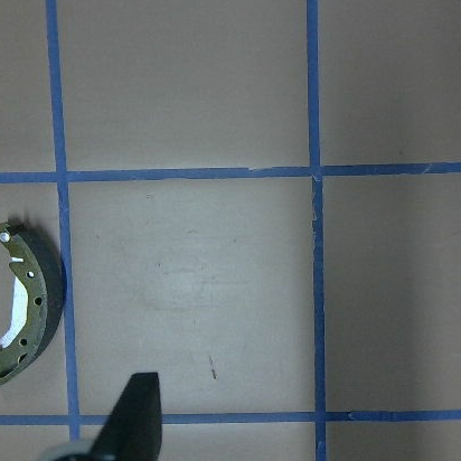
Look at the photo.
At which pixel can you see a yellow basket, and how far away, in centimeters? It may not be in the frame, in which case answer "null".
null

